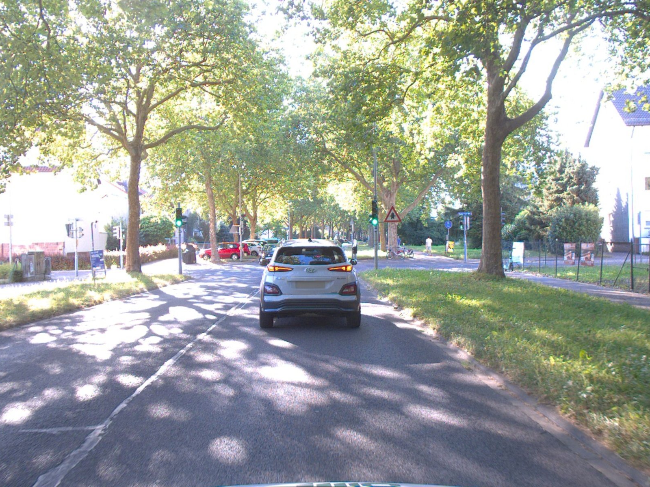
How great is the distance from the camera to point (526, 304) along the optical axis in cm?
1334

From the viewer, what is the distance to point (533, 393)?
6534mm

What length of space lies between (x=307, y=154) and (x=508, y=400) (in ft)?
134

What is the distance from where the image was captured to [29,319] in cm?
1306

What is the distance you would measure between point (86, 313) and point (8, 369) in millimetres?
6925

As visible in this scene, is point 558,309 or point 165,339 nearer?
point 165,339

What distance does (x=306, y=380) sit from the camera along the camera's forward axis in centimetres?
725

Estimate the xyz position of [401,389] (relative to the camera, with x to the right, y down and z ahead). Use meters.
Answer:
(0.81, 1.46, 6.90)

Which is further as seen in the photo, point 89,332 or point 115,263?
point 115,263

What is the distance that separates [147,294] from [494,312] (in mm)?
12662

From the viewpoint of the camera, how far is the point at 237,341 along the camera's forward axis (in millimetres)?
10334

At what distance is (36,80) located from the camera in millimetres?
18485

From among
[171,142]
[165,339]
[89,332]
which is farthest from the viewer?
[171,142]

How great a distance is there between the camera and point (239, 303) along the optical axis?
17.0m

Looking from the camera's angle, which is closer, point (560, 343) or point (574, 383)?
point (574, 383)

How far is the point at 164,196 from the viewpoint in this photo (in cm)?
5213

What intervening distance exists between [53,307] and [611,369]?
39.8 feet

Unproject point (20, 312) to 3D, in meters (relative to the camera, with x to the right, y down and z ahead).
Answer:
(-6.48, 1.40, 13.84)

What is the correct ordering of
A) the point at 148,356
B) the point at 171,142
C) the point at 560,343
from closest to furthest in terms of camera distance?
the point at 560,343, the point at 148,356, the point at 171,142

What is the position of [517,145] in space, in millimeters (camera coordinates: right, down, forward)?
(7910, -3868, 27081)

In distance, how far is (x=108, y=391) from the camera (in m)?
6.88

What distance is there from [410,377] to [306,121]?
128ft

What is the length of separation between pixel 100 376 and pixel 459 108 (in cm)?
2178
